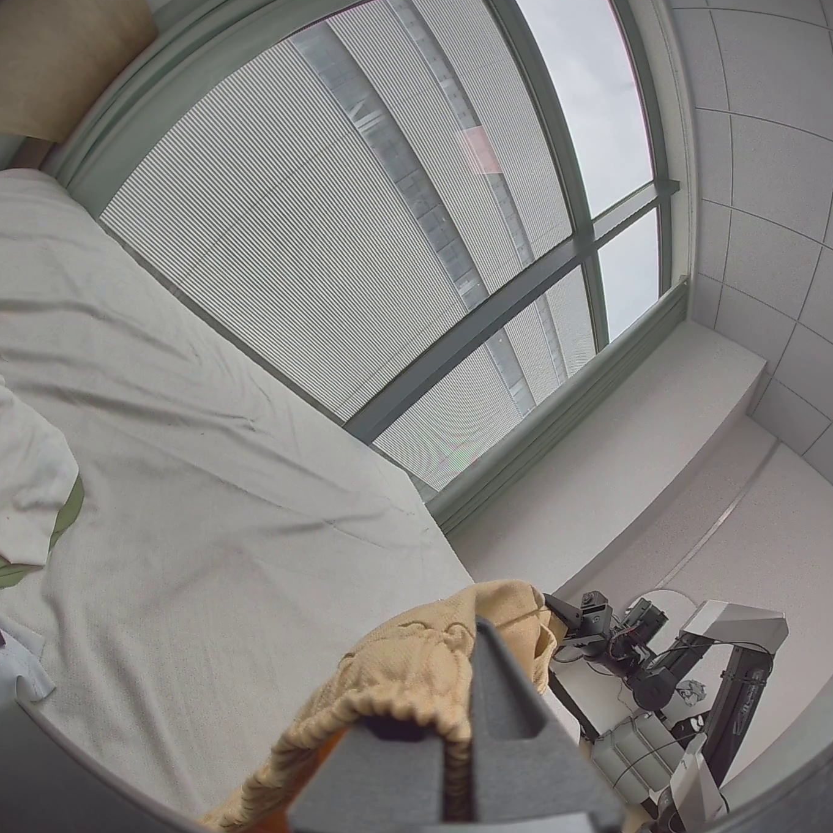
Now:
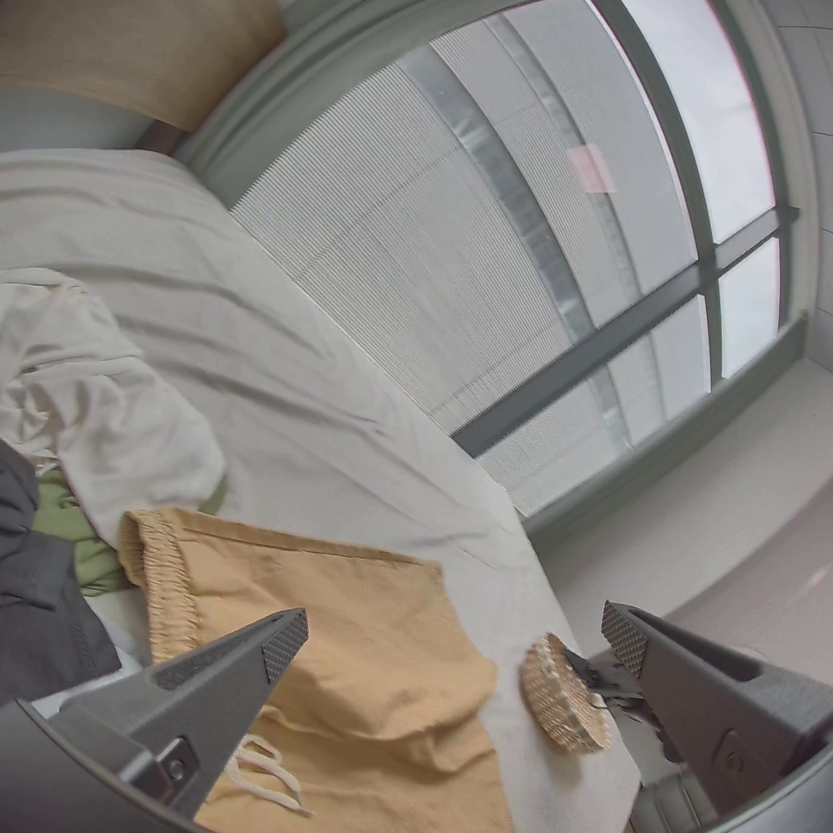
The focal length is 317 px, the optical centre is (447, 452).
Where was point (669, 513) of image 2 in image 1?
[571, 474]
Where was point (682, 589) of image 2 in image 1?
[593, 544]
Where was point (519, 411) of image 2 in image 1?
[408, 393]
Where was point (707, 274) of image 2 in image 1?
[584, 247]
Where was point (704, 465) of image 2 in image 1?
[599, 427]
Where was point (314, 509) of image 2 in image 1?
[170, 507]
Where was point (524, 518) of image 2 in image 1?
[434, 493]
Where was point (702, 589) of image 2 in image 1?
[610, 541]
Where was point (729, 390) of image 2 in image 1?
[615, 354]
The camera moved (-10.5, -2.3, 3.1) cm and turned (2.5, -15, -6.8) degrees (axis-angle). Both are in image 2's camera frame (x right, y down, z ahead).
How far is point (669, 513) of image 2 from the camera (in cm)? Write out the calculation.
Same point in image 1: (571, 474)
Lens distortion: too large to triangulate
Depth by eye ≈ 181.1 cm
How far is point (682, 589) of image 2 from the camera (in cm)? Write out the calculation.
Same point in image 1: (593, 544)
Lens distortion: too large to triangulate
Depth by eye ≈ 154.5 cm
